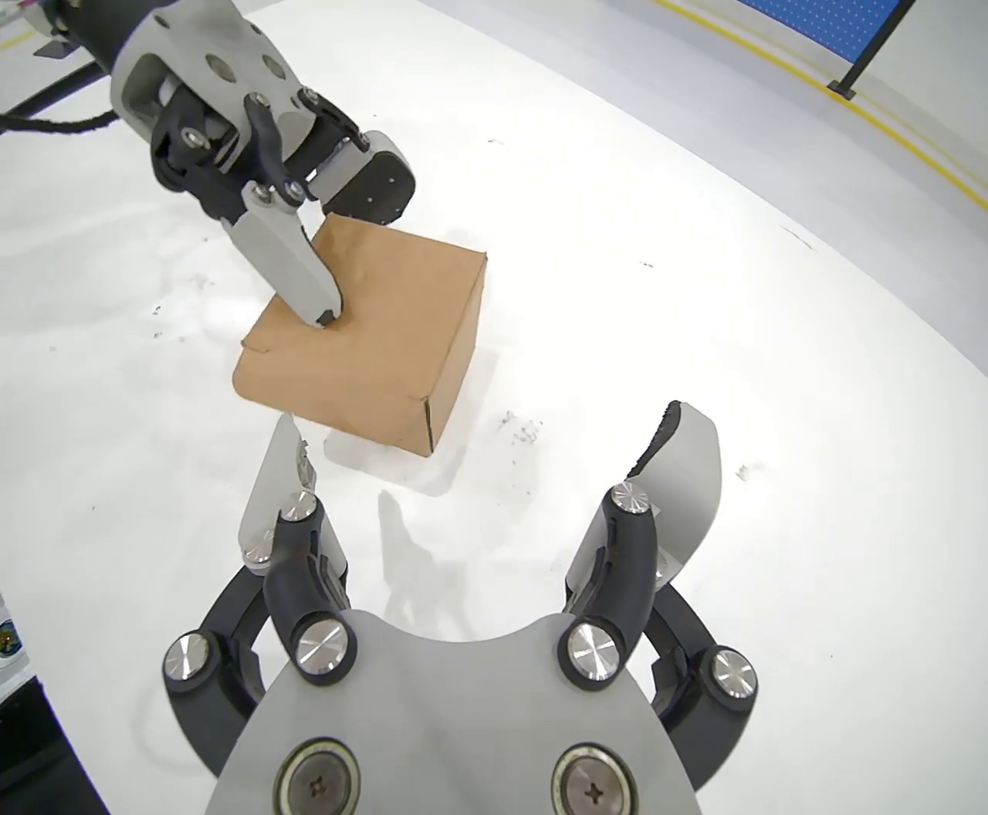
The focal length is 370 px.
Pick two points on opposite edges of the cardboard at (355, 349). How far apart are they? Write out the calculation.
Physical size ≈ 9.6 cm
Endpoints: (331, 426), (395, 230)
Size in the image = √((395 − 331)² + (426 − 230)²) = 206 px
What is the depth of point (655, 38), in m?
1.704
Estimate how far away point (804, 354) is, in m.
0.250
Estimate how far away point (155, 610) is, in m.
0.185
